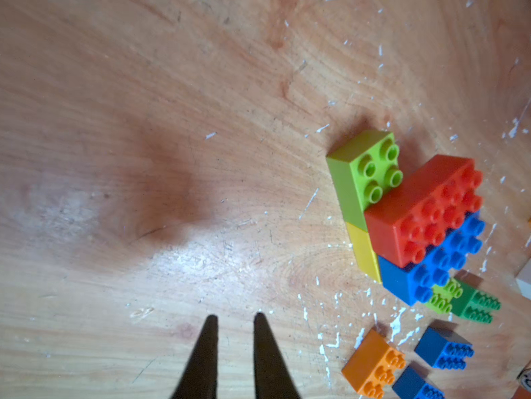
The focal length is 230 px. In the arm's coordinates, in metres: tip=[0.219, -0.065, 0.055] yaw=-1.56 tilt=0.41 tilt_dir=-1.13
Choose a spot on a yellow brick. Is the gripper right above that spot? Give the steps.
Yellow brick: at (365, 256)
Spot straight below the gripper: (208, 269)
Gap right in the image ≈ 0.111 m
Gap up in the image ≈ -0.008 m, ignoring height (the point only appears above the landing spot because of the viewpoint)
Image right, in the arm's axes = (cos(yaw), sin(yaw)) = (cos(-1.56), sin(-1.56)) = (0.011, -1.000)
Image up, in the arm's axes = (-sin(yaw), cos(yaw)) = (1.000, 0.011)
Move = gap right × image right + gap up × image up = 0.111 × (0.011, -1.000) + (-0.008) × (1.000, 0.011) = (-0.007, -0.111) m
Goal = tip + move = (0.219, -0.065) + (-0.007, -0.111) = (0.212, -0.176) m
Distance to move = √((-0.007)² + (-0.111)²) = 0.111 m
Lined up (within 0.02 m)? 0.111 ≥ 0.02, so no
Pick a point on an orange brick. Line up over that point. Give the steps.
Orange brick: at (374, 361)
Spot straight below the gripper: (208, 269)
Gap right in the image ≈ 0.139 m
Gap up in the image ≈ -0.109 m
Image right, in the arm's axes = (cos(yaw), sin(yaw)) = (cos(-1.56), sin(-1.56)) = (0.011, -1.000)
Image up, in the arm's axes = (-sin(yaw), cos(yaw)) = (1.000, 0.011)
Move = gap right × image right + gap up × image up = 0.139 × (0.011, -1.000) + (-0.109) × (1.000, 0.011) = (-0.107, -0.140) m
Goal = tip + move = (0.219, -0.065) + (-0.107, -0.140) = (0.112, -0.205) m
Distance to move = √((-0.107)² + (-0.140)²) = 0.176 m
Lined up to begin with (within 0.02 m)? 0.176 ≥ 0.02, so no
